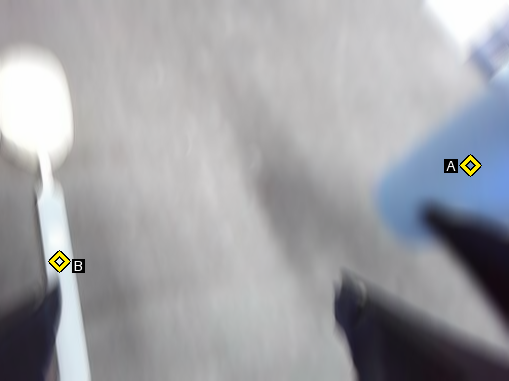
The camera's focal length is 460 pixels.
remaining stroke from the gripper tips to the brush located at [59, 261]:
7 in
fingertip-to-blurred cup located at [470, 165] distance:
6 in
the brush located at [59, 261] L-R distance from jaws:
4 in to the left
